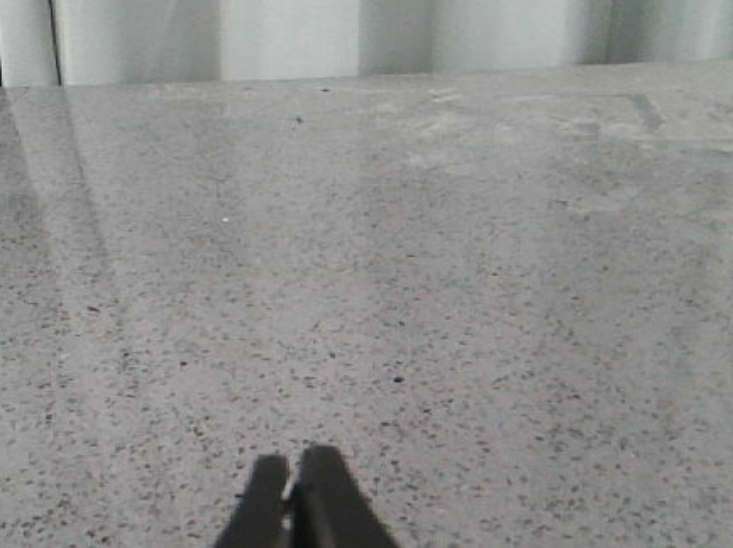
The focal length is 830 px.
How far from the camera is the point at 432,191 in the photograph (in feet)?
1.412

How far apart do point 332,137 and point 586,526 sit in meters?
0.339

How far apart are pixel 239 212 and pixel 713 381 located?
0.738 ft

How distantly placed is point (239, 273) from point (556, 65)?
1.335 feet

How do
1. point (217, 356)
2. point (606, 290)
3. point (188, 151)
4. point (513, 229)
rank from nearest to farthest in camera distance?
point (217, 356) → point (606, 290) → point (513, 229) → point (188, 151)

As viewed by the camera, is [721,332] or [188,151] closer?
[721,332]

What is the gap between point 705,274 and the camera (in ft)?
1.147

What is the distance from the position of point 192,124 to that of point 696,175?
30.1 cm

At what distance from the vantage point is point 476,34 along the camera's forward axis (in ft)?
2.136

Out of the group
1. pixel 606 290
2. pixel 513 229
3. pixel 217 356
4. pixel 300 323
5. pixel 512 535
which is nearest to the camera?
pixel 512 535

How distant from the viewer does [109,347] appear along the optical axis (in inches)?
11.61

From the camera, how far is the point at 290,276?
34.7cm

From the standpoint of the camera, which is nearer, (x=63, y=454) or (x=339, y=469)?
(x=339, y=469)

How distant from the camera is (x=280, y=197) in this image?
426 millimetres

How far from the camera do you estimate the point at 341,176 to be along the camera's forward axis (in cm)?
45.1

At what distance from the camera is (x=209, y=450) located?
0.244 m

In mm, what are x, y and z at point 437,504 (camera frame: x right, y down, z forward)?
(19, 62, 226)

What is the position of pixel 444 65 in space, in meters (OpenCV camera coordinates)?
(0.060, -0.162, 0.660)

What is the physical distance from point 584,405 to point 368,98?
1.220ft

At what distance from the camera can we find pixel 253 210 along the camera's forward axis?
410 mm

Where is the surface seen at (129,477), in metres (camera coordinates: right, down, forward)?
(-0.068, 0.058, 0.233)

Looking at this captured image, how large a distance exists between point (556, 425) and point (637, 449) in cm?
2.3

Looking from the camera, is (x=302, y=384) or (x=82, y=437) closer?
(x=82, y=437)
